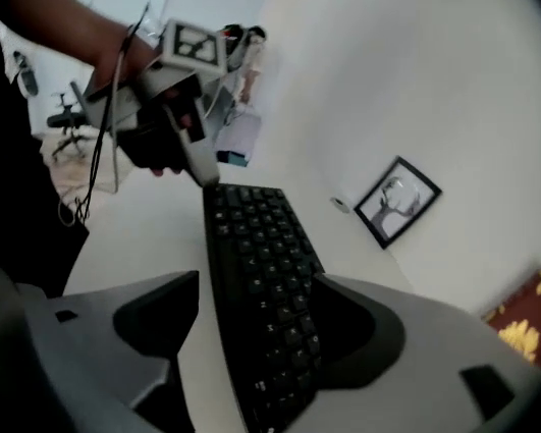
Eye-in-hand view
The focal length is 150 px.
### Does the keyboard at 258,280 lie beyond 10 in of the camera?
no

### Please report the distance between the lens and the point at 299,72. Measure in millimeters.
797 mm

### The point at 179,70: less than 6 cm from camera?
no

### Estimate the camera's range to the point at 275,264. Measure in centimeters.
16 cm

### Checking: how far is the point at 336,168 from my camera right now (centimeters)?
56 cm

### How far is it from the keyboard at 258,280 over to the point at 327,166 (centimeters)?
59 cm

